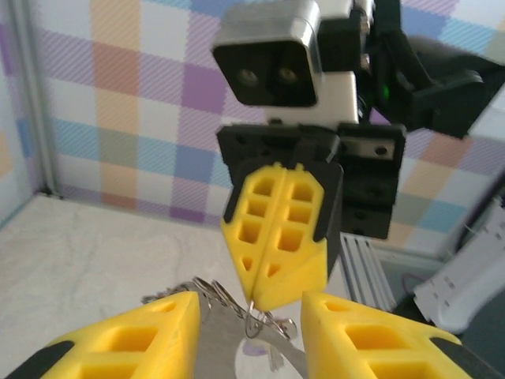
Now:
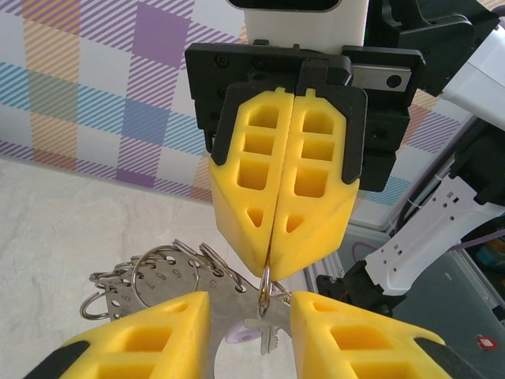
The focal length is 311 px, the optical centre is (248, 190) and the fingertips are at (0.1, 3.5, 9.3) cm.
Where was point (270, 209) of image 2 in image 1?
[257, 258]
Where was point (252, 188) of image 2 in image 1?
[247, 241]
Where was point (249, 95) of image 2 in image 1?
[254, 168]
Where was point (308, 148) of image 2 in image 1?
[294, 212]
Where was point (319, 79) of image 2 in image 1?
[307, 156]
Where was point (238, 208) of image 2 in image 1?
[236, 256]
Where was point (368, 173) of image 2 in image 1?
[369, 224]
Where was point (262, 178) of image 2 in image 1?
[255, 235]
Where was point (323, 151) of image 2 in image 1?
[304, 214]
